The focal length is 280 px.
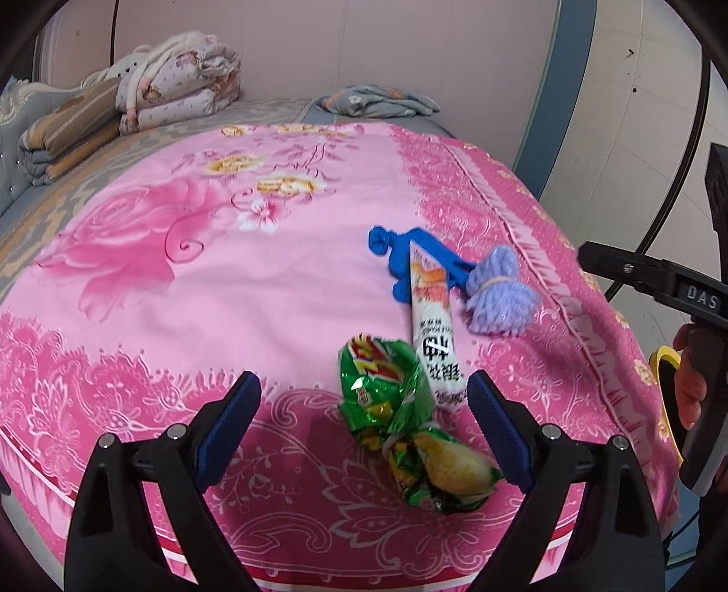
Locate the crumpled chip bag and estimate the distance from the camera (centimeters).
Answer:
(391, 410), 11.9 centimeters

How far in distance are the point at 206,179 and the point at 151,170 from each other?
183 mm

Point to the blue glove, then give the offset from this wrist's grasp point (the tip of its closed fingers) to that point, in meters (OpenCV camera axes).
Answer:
[395, 254], offset (0.027, -0.072, 0.121)

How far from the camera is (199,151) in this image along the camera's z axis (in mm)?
439

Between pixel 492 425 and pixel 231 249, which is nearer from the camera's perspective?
pixel 492 425

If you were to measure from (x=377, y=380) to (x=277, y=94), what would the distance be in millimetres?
1793

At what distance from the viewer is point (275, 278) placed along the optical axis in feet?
0.785

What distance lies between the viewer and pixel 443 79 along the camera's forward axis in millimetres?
1207

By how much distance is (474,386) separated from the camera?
0.342 feet

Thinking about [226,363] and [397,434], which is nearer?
[397,434]

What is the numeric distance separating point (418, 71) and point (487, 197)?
134.4 cm

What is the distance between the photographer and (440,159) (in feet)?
1.686

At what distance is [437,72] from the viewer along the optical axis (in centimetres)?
117.5

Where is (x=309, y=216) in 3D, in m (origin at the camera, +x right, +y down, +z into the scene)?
(-0.065, -0.091, 0.310)

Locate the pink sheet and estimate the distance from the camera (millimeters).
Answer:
[182,296], 203 millimeters

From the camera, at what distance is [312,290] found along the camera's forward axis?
229 millimetres

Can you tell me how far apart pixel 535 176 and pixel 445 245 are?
1538mm

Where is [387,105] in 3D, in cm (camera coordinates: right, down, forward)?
(9.1, -80.0, 97.9)

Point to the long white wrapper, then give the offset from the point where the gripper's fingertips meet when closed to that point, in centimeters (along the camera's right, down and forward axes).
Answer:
[432, 319], offset (4.3, -2.0, 4.3)

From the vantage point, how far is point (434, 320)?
0.173 metres
